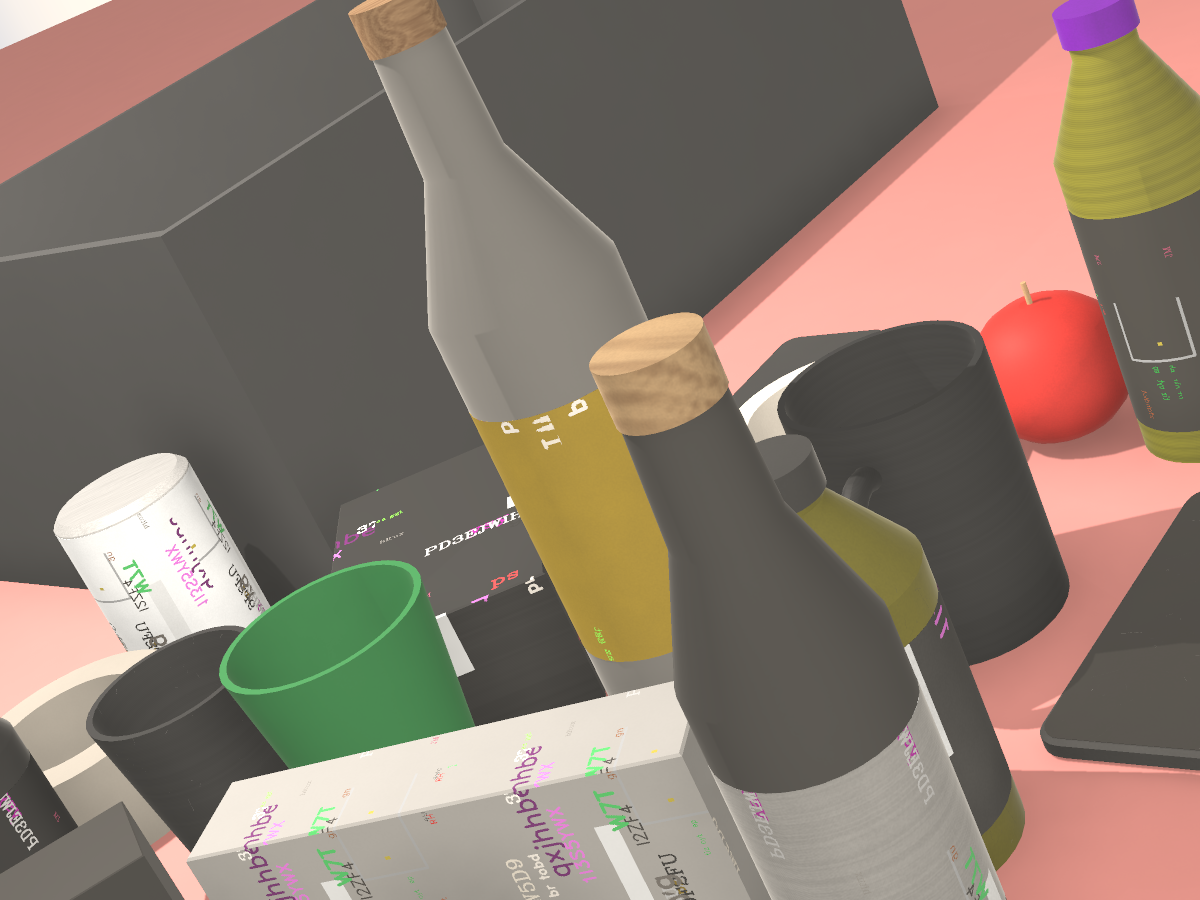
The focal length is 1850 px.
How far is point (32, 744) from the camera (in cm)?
88.4
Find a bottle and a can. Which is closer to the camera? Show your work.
Bottle: at (530, 344), depth ≈ 65.4 cm
Can: at (157, 554), depth ≈ 90.2 cm
Compare the depths: 65.4 < 90.2
Closer: bottle
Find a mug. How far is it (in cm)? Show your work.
Location: (938, 471)
Edges: (866, 336), (984, 661)
Apparent size = √((984 − 866)² + (661 − 336)²) = 346 px
True size ≈ 13.3 cm
Distance = focal length × true size / apparent size = 1850 × 13.3 / 346 = 71.1 cm
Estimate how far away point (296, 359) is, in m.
0.913
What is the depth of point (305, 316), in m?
0.916
